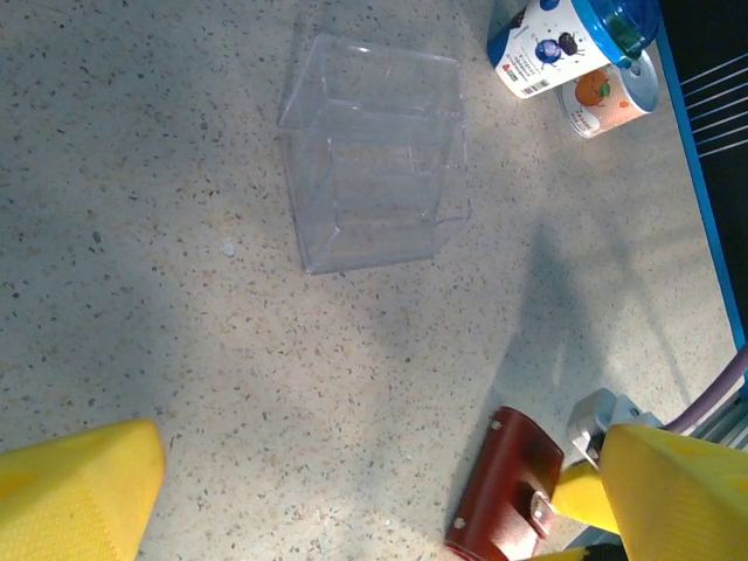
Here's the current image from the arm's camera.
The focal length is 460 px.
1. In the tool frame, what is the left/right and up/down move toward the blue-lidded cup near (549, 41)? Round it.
0.13 m to the right, 0.08 m up.
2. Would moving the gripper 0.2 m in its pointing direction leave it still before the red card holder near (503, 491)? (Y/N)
N.
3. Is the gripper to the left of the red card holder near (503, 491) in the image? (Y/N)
Y.
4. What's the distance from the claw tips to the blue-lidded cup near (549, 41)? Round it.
Roughly 0.38 m.
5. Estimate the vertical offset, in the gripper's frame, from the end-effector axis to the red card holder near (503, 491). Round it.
0.19 m down.
